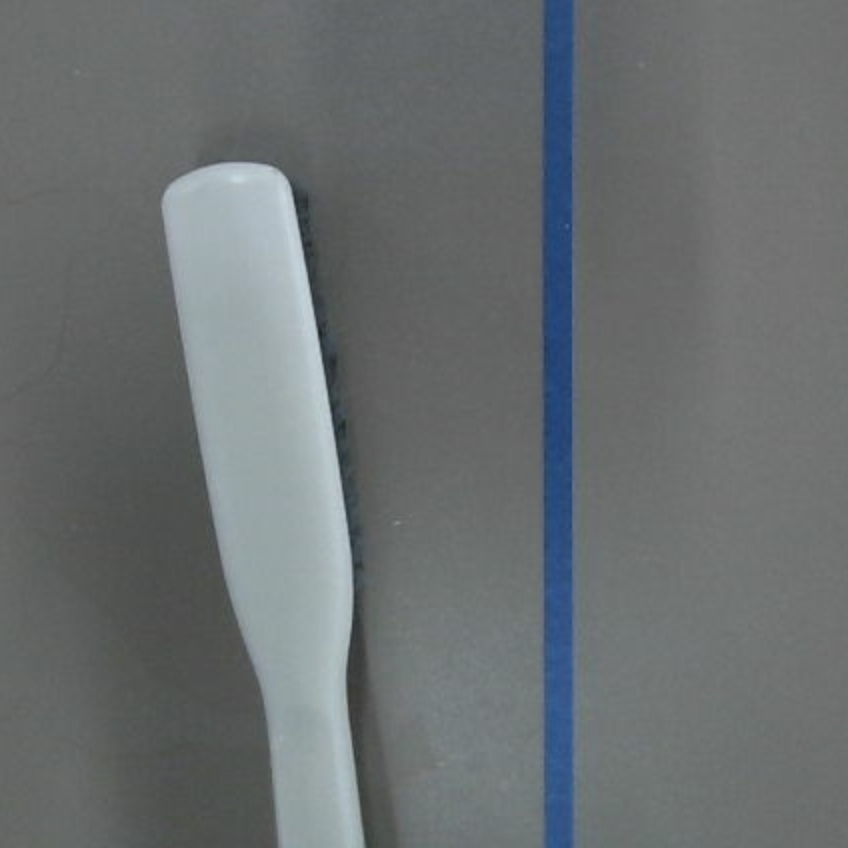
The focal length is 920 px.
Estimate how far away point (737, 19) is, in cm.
31.4
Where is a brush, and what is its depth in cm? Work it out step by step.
Position in the image: (237, 249)
Edges: (212, 519), (344, 496)
Span in pixels = √((344 − 212)² + (519 − 496)²) = 134 px
Actual span ≈ 4.2 cm
Depth = focal length × actual span ÷ span in pixels = 920 × 4.2 ÷ 134 = 28.8 cm
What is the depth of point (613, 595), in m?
0.32
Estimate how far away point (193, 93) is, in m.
0.32
